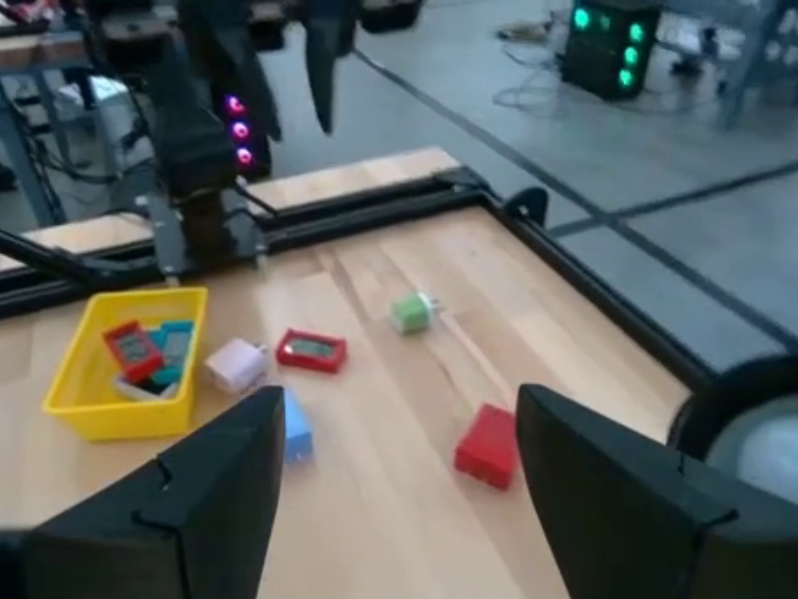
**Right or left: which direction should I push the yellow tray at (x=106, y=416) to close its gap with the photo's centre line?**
right

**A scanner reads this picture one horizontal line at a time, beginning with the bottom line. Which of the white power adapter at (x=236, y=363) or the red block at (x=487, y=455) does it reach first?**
the red block

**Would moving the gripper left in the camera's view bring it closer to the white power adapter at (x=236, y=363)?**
yes

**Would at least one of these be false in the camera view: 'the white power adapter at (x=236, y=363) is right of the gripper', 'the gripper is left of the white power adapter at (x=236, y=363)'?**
yes

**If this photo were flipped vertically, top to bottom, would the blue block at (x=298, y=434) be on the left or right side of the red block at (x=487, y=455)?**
left

